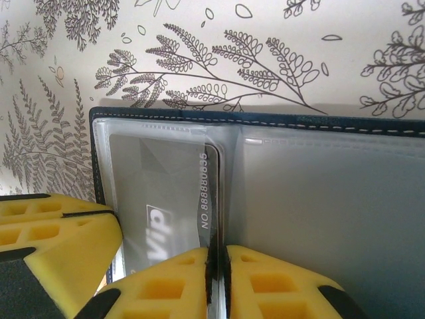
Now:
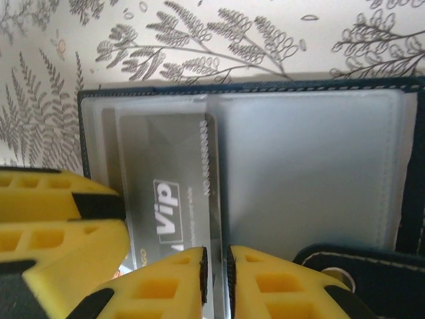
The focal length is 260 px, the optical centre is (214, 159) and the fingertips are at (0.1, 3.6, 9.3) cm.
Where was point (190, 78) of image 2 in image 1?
[196, 106]
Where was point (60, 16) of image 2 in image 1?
[57, 42]
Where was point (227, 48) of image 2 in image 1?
[236, 73]
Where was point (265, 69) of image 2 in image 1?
[281, 97]
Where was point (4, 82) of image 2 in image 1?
[6, 110]
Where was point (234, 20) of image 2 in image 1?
[242, 43]
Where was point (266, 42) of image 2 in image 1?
[281, 66]
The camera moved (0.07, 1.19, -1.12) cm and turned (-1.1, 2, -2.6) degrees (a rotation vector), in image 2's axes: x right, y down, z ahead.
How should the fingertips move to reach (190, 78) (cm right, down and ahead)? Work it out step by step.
Match in image 1: (196, 106)
Lens distortion: small
With the camera's turn undone = (196, 106) rotated by (1.1, -2, 2.6) degrees = (189, 100)
Shift in y = 100 - 78 = 22 px
Pixels from centre = 100 - 159 = -59 px
Depth = (focal length * move down - pixels from centre * move ahead) / shift = (260 * 1.19 - (-59) * (-1.12)) / 22 = (309.4 - 66.08) / 22 = 243.32 / 22 = 11.1 cm
Right of the camera = (x - centre x) * depth / focal length = (190 - 214) * 11.1 / 260 = -1.0 cm
Down from the camera = (y - centre y) * depth / focal length = (78 - 159) * 11.1 / 260 = -3.5 cm
From the fingertips = (right, down, depth) - fingertips = (-1.0, -3.5, 11.1) - (0.1, 3.6, 9.3) = (-1.1, -7.1, 1.8) cm
Between the fingers? no
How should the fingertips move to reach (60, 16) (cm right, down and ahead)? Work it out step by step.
Match in image 1: (57, 42)
Lens distortion: small
With the camera's turn undone = (57, 42) rotated by (1.1, -2, 2.6) degrees = (49, 26)
Shift in x = 49 - 60 = -11 px
Pixels from centre = 49 - 214 = -165 px
Depth = (focal length * move right - pixels from centre * move ahead) / shift = (260 * 0.07 - (-165) * (-1.12)) / (-11) = (18.2 - 184.8) / (-11) = -166.6 / (-11) = 15.1 cm
Right of the camera: about -9.0 cm
Down from the camera: about -8.4 cm
From the fingertips = (right, down, depth) - fingertips = (-9.0, -8.4, 15.1) - (0.1, 3.6, 9.3) = (-9.1, -12.0, 5.8) cm
Between the fingers? no
